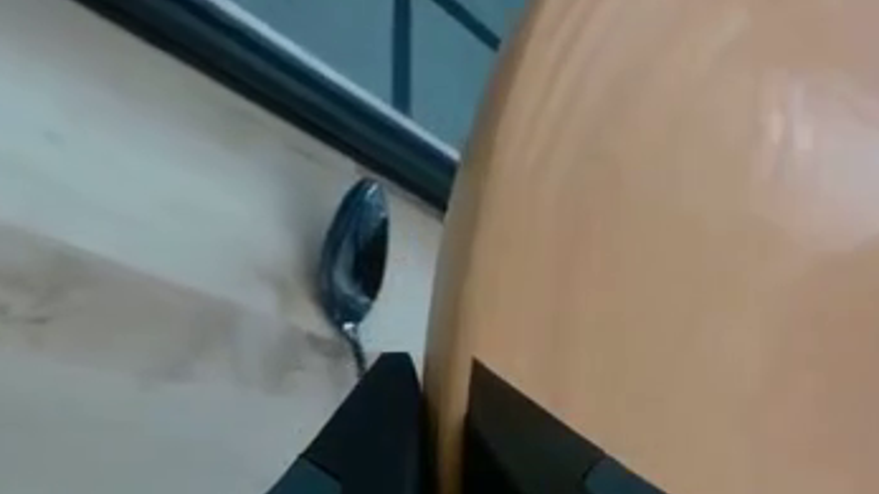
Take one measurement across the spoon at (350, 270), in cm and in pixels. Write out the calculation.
Real size ≈ 6.8 cm
Edges: (339, 328), (369, 179)
Apparent size = √((369 - 339)² + (328 - 179)²) = 152 px
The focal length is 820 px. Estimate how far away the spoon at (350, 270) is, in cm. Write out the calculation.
Distance = focal length × real size / apparent size = 820 × 6.8 / 152 = 36.7 cm
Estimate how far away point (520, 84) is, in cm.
10.0
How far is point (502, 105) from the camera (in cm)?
9.8
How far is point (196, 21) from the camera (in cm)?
33.8
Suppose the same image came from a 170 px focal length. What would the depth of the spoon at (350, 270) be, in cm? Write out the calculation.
Distance = focal length × real size / apparent size = 170 × 6.8 / 152 = 7.6 cm
